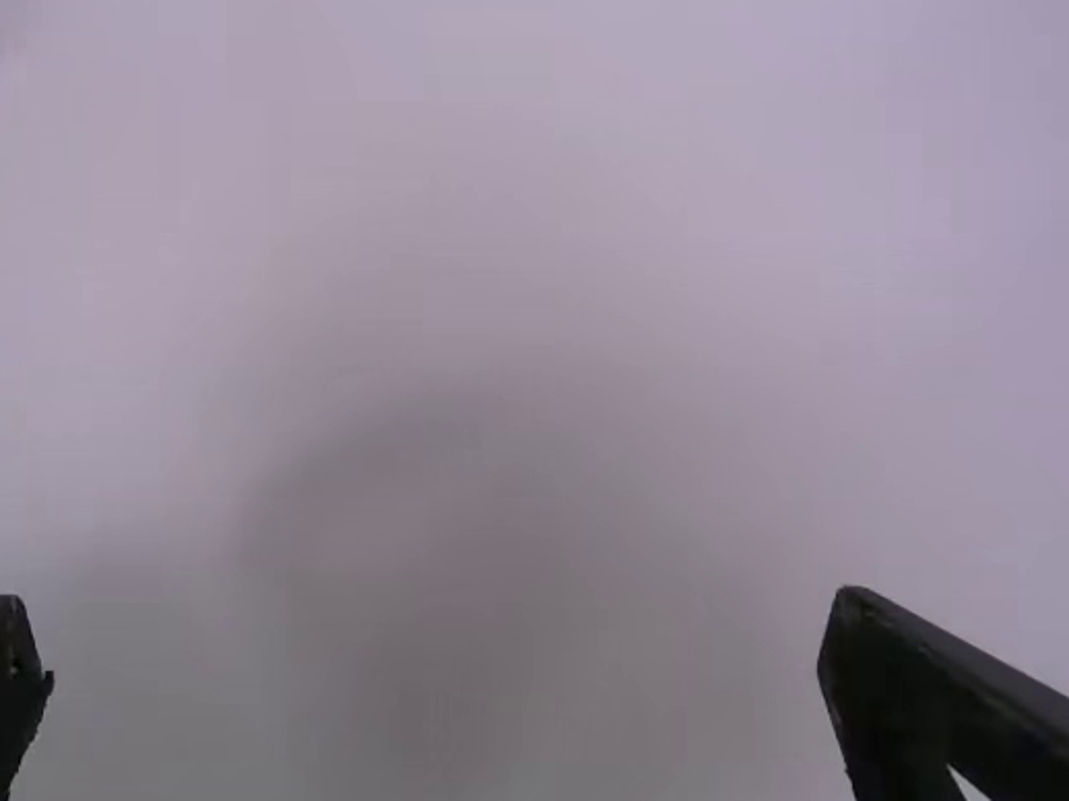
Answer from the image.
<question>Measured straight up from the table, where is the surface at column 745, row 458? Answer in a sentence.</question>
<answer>It's 0.0 cm up.</answer>
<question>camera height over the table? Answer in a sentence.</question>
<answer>The camera is at 13.1 cm.</answer>
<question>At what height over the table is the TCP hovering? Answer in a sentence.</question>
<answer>The drop is 3.5 cm.</answer>
